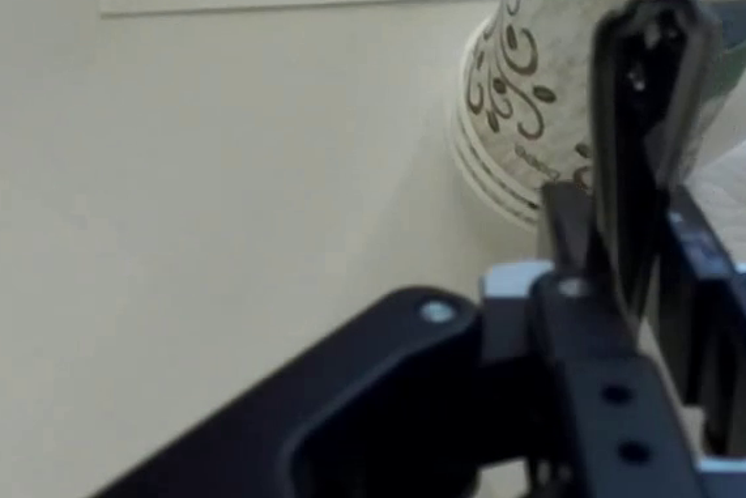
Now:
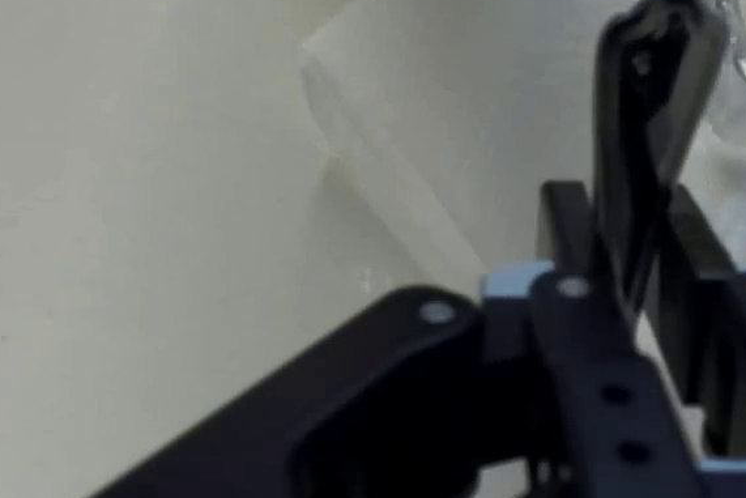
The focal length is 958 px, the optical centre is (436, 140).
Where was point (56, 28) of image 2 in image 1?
[241, 291]
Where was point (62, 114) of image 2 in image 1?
[232, 370]
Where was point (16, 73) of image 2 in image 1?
[200, 327]
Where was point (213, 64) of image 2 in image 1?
hidden
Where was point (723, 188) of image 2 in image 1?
out of view
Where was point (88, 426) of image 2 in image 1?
out of view
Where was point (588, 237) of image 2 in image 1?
on the gripper
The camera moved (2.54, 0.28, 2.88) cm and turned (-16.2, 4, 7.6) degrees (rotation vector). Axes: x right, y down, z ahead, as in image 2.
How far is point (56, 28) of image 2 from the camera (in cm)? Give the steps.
Match in image 1: (241, 291)
Lens distortion: small
Corrected for the turn = (241, 291) rotated by (16.2, -4, -7.6) degrees = (176, 48)
Parallax in x = 176 − 56 = 120 px
Pixels from centre = 176 − 436 = -260 px
Depth = (focal length × move right − pixels from centre × move ahead) / parallax = (958 × 2.54 − (-260) × 2.88) / 120 = (2433.32 − (-748.8)) / 120 = 3182.12 / 120 = 26.5 cm
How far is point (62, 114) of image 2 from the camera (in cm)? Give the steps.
Match in image 1: (232, 370)
Lens distortion: small
Corrected for the turn = (232, 370) rotated by (16.2, -4, -7.6) degrees = (182, 126)
Parallax in x = 182 − 62 = 120 px
Pixels from centre = 182 − 436 = -254 px
Depth = (focal length × move right − pixels from centre × move ahead) / parallax = (958 × 2.54 − (-254) × 2.88) / 120 = (2433.32 − (-731.52)) / 120 = 3164.84 / 120 = 26.4 cm
